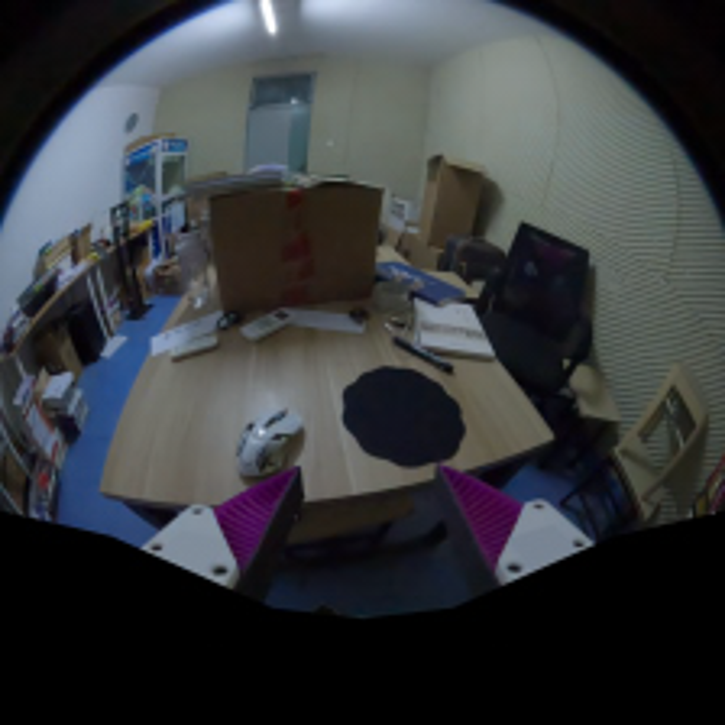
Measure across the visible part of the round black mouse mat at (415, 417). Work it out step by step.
Physical span: about 19.6 cm
Endpoints: (344, 417), (461, 417)
Span in pixels = 461 - 344 = 117 px
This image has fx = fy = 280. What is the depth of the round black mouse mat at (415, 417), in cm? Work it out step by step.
Depth = focal length * physical span / span in pixels = 280 * 19.6 / 117 = 46.9 cm
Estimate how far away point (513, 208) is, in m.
1.694
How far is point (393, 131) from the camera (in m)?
2.755
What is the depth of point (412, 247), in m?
2.512
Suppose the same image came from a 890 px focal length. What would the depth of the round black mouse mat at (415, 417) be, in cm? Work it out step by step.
Depth = focal length * physical span / span in pixels = 890 * 19.6 / 117 = 149.1 cm
